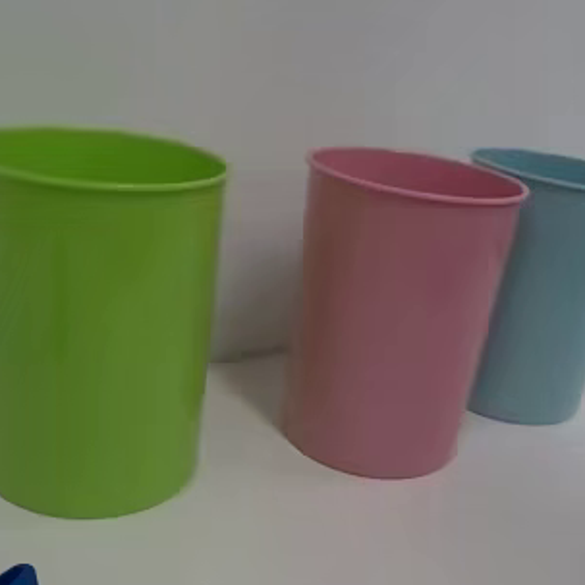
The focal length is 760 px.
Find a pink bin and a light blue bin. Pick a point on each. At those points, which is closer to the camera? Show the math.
Pink bin: at (400, 282), depth ≈ 51.9 cm
Light blue bin: at (570, 253), depth ≈ 62.8 cm
Compare the depths: 51.9 < 62.8
Closer to the camera: pink bin
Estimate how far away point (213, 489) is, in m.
0.547
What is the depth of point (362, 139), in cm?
71.1
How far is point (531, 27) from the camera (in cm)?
77.4
